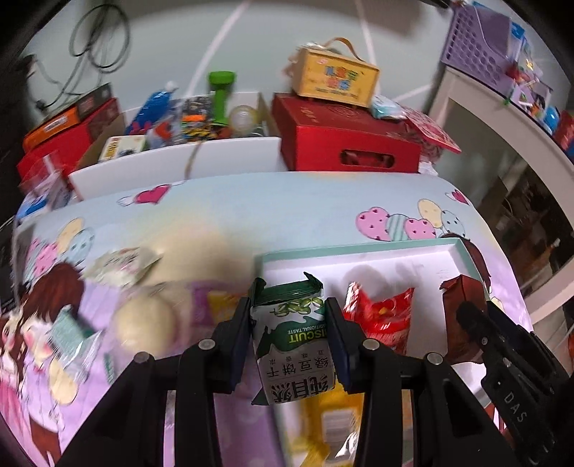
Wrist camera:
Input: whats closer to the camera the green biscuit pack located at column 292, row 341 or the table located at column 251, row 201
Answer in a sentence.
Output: That's the green biscuit pack.
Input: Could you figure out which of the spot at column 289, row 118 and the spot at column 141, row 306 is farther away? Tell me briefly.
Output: The spot at column 289, row 118, I'd say.
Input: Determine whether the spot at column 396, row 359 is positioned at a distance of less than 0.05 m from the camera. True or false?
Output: False
